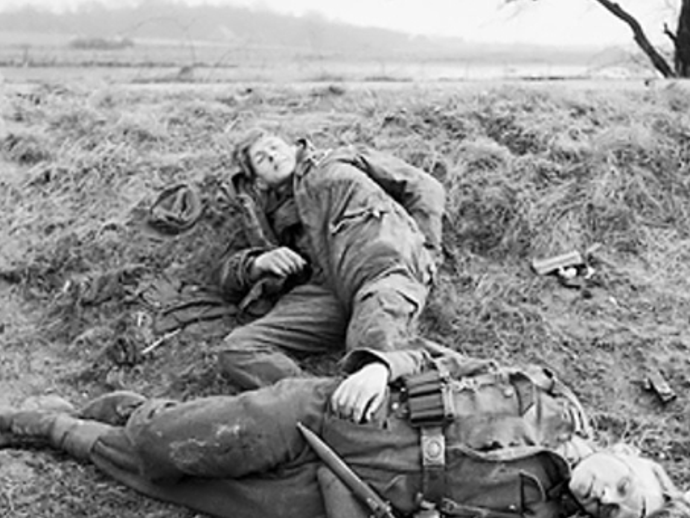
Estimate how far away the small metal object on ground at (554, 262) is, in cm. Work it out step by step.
Opposite edges: (532, 269), (583, 257)
Physical size ≈ 26.0 cm
Size in pixels = √((583 - 532)² + (269 - 257)²) = 52 px
Focal length ≈ 990 px
Distance = focal length · physical size / size in pixels = 990 · 26.0 / 52 = 495.0 cm
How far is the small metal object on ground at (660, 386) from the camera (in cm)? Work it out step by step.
Opposite edges: (646, 371), (669, 403)
Physical size ≈ 16.7 cm
Size in pixels = √((669 - 646)² + (403 - 371)²) = 39 px
Distance = focal length · physical size / size in pixels = 990 · 16.7 / 39 = 423.9 cm
